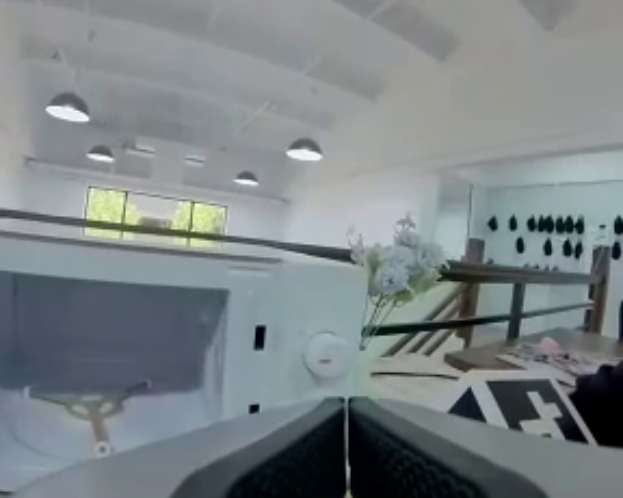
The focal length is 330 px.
Q: camera to the spot at pixel (403, 187) distance pls
Answer in meters. Leave out the unit.
A: 4.40
Q: Does the spot at pixel (396, 113) sit beyond the 2.9 metres mark from the camera?
A: yes
Q: I need to know which is nearer the camera, the spot at pixel (143, 115) or the spot at pixel (78, 44).
A: spot at pixel (78, 44)
Q: What's the distance to the spot at pixel (178, 16) from the camera position? Answer in meters. Leave out the unit.
A: 3.12
Q: What depth would a depth sensor at the camera report for the spot at pixel (505, 230)? Answer in meters. Leave out the unit.
A: 4.49
